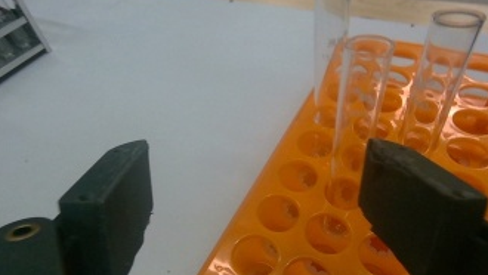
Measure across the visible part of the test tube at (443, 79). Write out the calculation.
Real span: about 1.6 cm
Opposite edges: (418, 69), (459, 85)
Span in the image = sqrt((459 - 418)^2 + (85 - 69)^2) = 44 px
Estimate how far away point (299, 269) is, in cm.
12.6
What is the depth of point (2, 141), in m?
0.268
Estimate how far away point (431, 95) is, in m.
0.124
